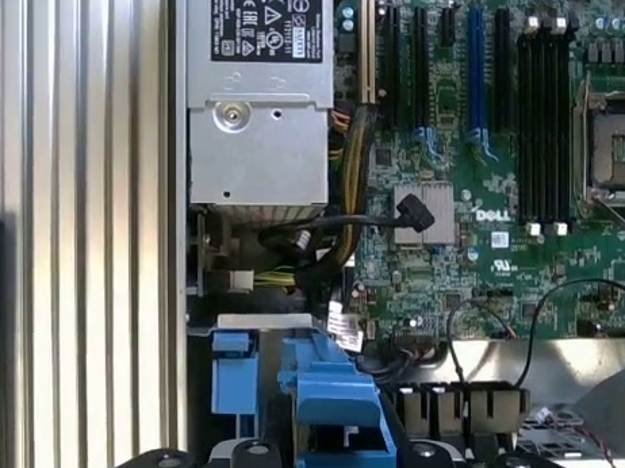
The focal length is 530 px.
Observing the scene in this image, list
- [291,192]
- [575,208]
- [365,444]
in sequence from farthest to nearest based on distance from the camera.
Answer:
[575,208], [291,192], [365,444]

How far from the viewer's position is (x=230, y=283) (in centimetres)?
29.6

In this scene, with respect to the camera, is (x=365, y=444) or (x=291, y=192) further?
(x=291, y=192)

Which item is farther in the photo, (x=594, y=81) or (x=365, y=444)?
(x=594, y=81)

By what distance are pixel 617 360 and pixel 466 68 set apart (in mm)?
257

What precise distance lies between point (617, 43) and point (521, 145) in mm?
109

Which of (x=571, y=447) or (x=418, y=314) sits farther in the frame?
(x=418, y=314)

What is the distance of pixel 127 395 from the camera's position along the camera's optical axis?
395 millimetres

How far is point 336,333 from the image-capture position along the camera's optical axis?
330 millimetres

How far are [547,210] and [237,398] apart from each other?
0.283 meters

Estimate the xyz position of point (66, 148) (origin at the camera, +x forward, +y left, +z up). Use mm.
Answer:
(404, 189, 66)

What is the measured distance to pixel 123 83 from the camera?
412 mm

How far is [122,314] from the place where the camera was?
399 millimetres

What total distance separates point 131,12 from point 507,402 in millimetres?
390

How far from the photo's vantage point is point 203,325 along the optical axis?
10.42 inches

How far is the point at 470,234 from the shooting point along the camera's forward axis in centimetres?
40.8

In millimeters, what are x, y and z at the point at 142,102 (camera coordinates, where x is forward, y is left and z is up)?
(412, 131, 102)

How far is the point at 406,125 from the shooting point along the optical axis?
406 millimetres

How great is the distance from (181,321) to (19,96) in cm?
27.9

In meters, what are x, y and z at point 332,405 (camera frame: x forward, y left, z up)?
(0.117, -0.004, -0.038)

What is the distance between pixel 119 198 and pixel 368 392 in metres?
0.332

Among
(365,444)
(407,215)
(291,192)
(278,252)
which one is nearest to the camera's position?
(365,444)

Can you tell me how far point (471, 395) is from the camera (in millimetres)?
323
